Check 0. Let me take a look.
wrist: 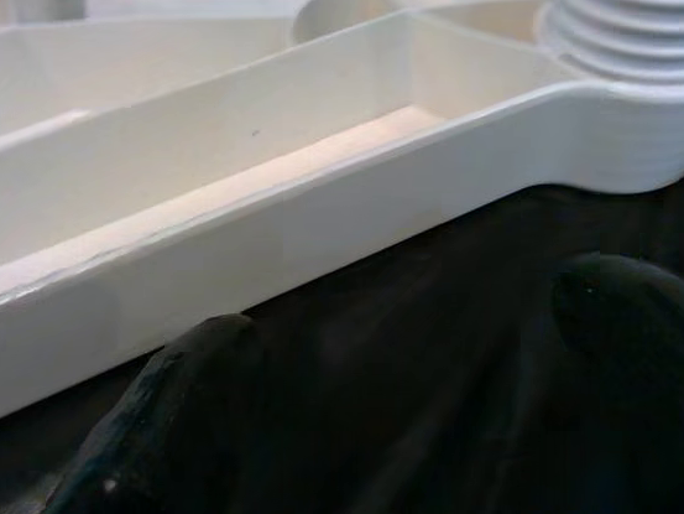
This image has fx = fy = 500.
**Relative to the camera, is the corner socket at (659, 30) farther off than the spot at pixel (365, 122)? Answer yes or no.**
No.

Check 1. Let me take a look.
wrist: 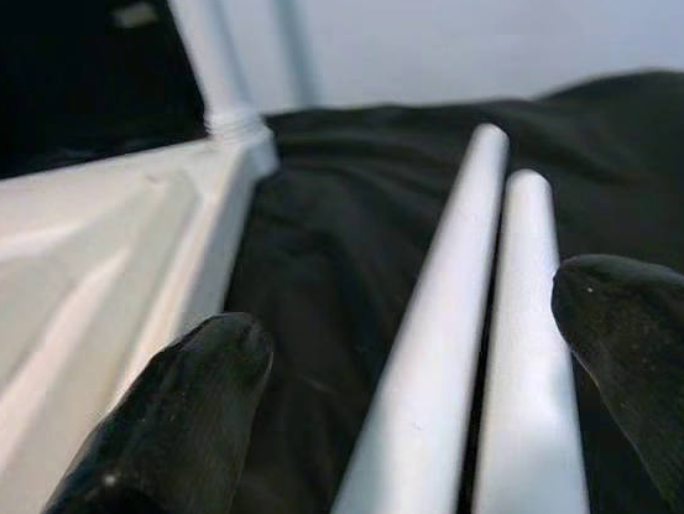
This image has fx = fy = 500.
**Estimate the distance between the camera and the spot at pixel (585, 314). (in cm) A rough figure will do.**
9 centimeters.

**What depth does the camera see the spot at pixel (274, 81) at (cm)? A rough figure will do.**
62 centimeters.

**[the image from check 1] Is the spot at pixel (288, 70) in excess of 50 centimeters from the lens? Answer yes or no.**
Yes.

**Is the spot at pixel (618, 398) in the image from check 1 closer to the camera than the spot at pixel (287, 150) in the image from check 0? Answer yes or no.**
Yes.

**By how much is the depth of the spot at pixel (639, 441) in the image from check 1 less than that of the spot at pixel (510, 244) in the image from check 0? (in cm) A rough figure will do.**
9 centimeters.

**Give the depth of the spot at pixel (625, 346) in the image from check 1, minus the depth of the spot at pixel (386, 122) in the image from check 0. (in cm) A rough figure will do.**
-14 centimeters.

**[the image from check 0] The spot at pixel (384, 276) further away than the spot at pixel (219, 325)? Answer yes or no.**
Yes.

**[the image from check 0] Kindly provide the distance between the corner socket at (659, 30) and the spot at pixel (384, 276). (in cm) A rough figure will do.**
10 centimeters.

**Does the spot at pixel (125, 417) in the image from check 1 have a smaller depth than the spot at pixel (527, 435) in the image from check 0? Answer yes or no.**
Yes.

